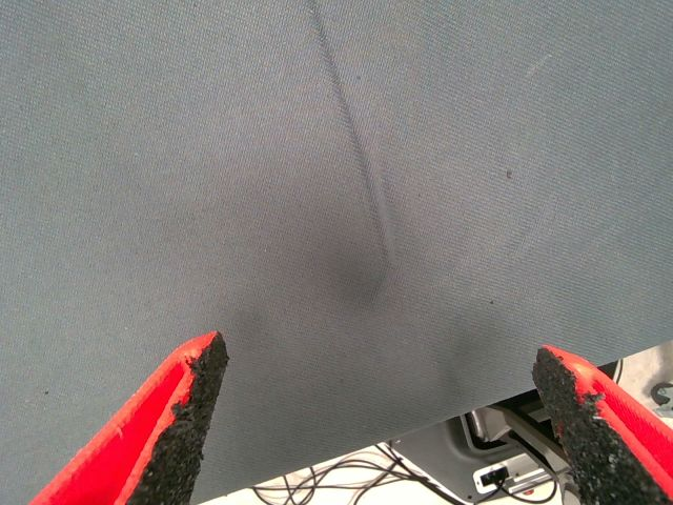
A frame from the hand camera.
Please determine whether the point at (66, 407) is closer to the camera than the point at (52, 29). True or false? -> false
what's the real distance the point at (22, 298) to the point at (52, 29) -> 8.3 cm
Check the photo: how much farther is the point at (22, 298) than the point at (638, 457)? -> 6.9 cm
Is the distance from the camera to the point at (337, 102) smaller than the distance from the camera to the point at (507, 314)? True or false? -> true
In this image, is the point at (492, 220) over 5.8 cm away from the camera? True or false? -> true
